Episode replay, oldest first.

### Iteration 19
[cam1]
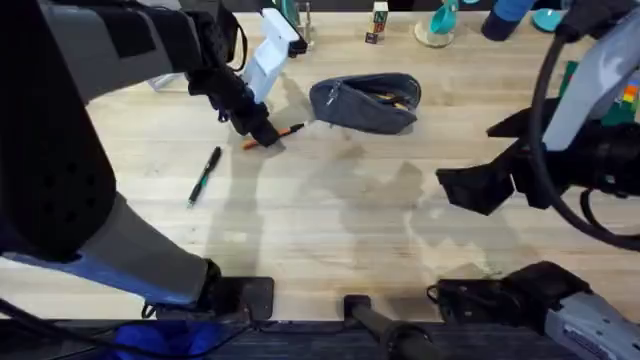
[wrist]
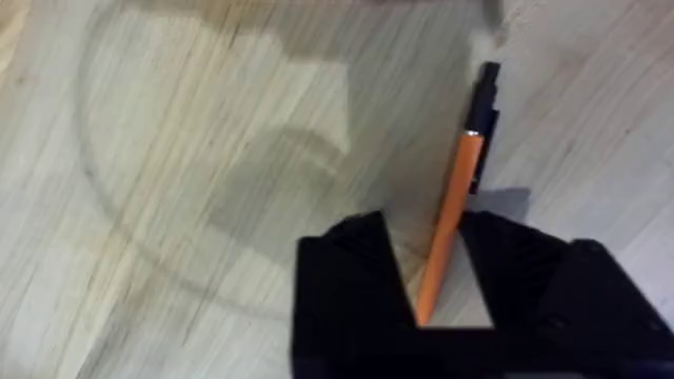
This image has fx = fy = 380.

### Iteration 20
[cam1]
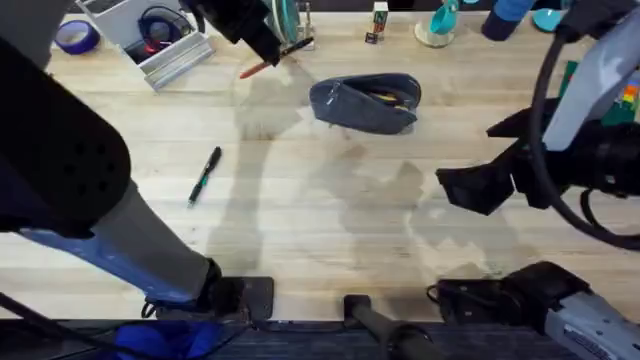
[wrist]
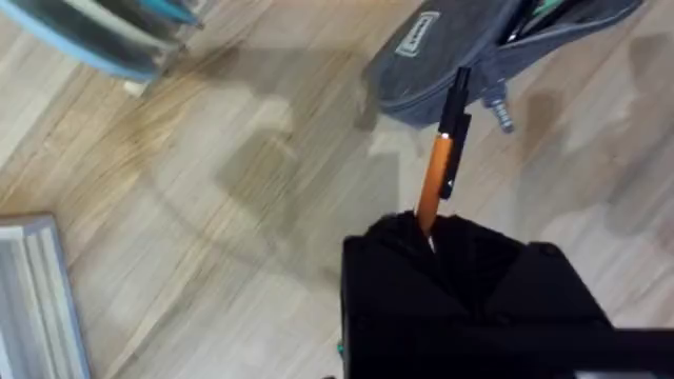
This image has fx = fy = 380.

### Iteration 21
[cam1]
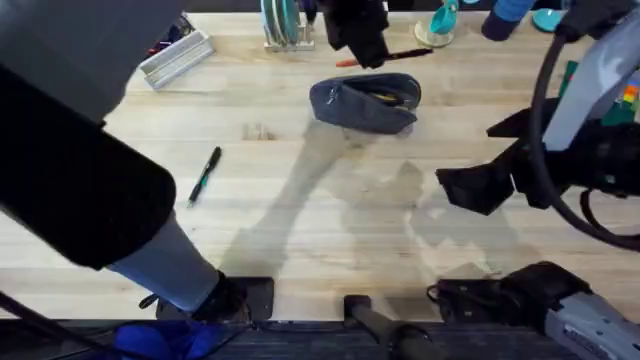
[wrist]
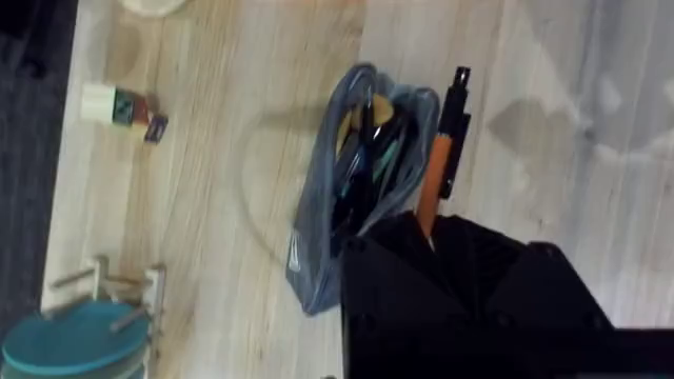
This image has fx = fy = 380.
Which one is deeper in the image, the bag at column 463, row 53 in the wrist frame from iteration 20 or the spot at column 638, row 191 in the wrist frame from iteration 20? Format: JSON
{"estimate": "spot at column 638, row 191 in the wrist frame from iteration 20"}
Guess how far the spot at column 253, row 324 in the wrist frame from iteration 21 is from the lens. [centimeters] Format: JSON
{"estimate_cm": 42.0}
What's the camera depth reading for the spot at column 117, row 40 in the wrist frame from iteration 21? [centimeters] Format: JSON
{"estimate_cm": 41.9}
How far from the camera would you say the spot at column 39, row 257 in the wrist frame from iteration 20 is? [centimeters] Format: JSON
{"estimate_cm": 32.3}
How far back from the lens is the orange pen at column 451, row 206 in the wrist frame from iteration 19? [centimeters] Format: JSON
{"estimate_cm": 19.9}
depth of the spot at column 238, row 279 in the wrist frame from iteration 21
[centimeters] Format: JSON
{"estimate_cm": 42.0}
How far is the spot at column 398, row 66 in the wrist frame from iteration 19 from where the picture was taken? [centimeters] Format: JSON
{"estimate_cm": 18.2}
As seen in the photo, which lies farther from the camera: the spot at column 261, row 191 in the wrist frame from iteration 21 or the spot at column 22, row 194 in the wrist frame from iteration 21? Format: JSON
{"estimate": "spot at column 22, row 194 in the wrist frame from iteration 21"}
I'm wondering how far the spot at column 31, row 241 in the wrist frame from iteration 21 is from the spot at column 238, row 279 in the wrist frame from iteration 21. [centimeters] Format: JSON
{"estimate_cm": 138.2}
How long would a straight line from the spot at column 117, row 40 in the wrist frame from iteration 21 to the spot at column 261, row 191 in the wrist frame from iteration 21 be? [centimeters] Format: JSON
{"estimate_cm": 22.9}
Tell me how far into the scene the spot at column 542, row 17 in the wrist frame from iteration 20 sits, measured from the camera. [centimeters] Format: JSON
{"estimate_cm": 27.1}
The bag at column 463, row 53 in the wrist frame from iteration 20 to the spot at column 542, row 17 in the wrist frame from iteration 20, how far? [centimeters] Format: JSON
{"estimate_cm": 6.8}
